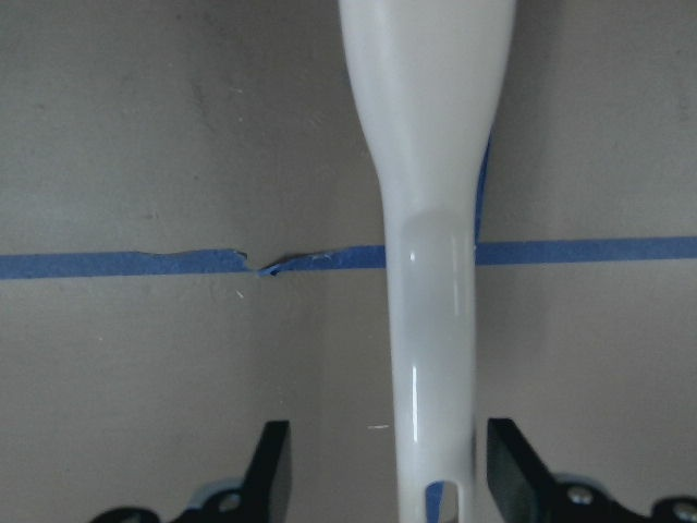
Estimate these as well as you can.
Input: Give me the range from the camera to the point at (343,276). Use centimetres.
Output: 19.7 centimetres
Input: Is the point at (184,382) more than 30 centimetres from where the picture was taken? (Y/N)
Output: N
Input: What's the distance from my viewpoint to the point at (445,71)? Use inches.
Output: 4.3 inches
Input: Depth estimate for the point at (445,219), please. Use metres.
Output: 0.123 metres
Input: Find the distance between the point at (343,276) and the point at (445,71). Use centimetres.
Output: 10.3 centimetres
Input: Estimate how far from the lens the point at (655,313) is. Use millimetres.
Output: 215 millimetres
